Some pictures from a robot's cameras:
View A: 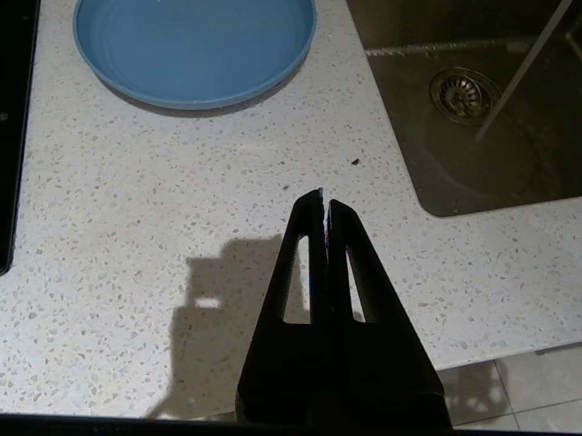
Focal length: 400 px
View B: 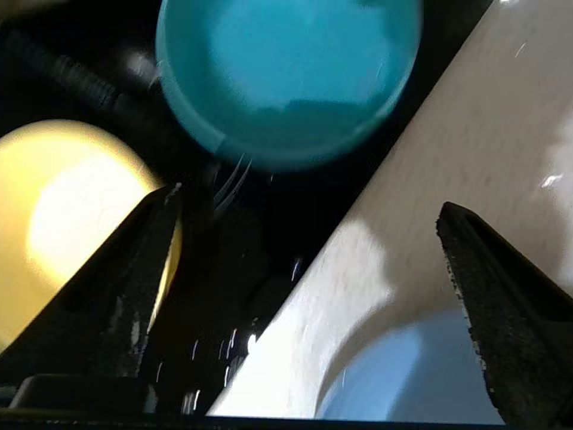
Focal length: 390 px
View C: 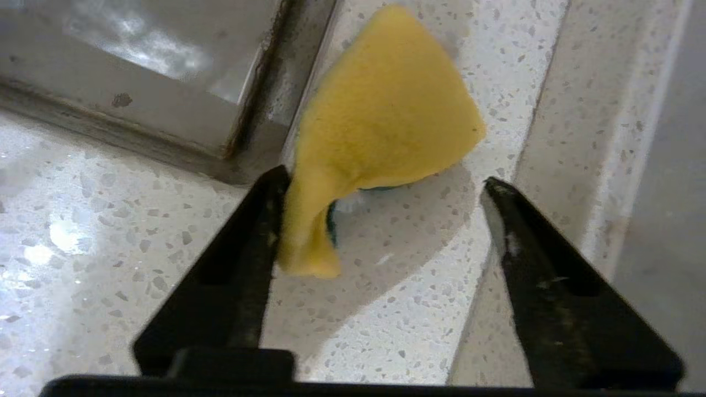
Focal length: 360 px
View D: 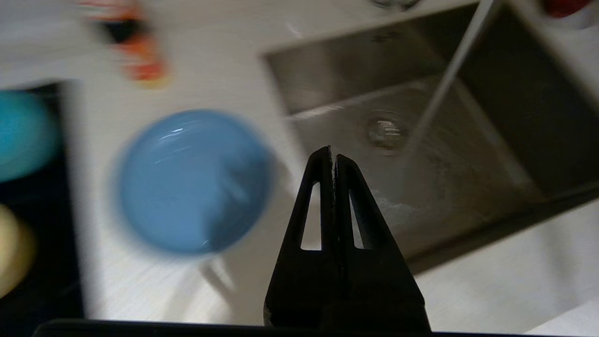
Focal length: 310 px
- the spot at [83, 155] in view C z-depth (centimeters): 10.3
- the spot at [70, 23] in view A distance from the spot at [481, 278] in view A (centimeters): 40.0
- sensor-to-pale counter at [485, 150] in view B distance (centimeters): 21.3
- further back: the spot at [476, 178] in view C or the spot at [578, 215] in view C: spot at [476, 178] in view C
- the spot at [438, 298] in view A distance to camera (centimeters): 26.8
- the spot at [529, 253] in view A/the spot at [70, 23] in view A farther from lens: spot at [70, 23] in view A
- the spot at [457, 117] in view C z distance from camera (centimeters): 11.9
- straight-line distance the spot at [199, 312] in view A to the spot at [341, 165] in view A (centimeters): 15.2
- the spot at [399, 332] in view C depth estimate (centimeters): 14.5
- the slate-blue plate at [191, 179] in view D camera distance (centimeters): 41.0
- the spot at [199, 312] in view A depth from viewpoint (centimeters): 25.3
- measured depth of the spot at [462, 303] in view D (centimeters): 36.0
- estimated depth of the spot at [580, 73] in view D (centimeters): 50.1
